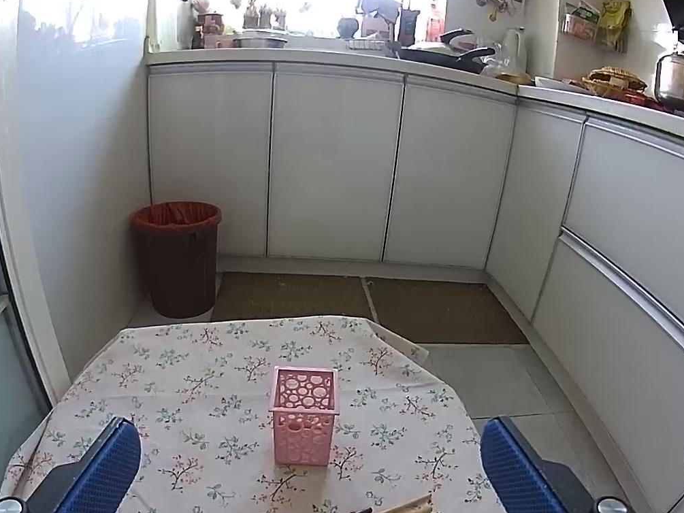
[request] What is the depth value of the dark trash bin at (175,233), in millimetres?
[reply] Its depth is about 1088 mm.
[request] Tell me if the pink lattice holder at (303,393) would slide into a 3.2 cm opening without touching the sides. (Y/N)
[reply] N
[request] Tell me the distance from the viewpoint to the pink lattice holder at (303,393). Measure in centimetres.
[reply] That's 51.3 cm.
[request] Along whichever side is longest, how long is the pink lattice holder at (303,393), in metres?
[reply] 0.121 m.
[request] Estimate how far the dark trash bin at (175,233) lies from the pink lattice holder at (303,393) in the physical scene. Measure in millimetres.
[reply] Best guess: 745 mm.
